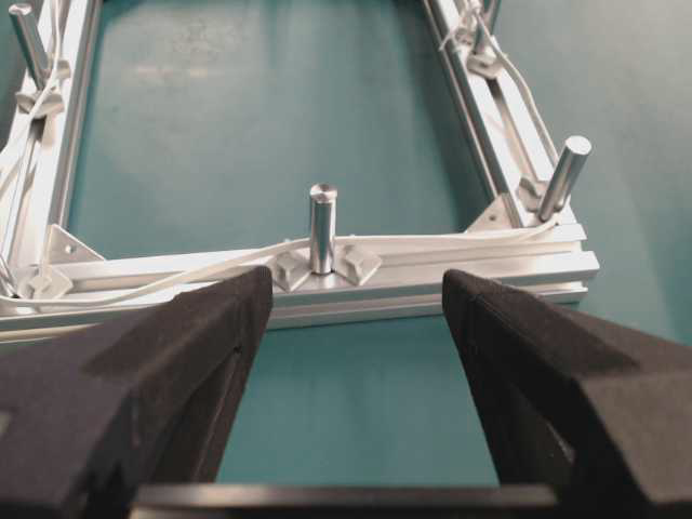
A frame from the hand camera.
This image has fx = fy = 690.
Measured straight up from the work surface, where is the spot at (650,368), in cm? Approximately 23.5 centimeters
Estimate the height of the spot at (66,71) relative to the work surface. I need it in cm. Approximately 3.1 centimeters
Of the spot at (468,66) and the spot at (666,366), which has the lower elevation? The spot at (468,66)
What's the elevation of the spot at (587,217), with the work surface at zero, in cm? Approximately 0.0 centimeters
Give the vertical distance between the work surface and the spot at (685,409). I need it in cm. Approximately 23.8 centimeters
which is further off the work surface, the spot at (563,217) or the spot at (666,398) The spot at (666,398)
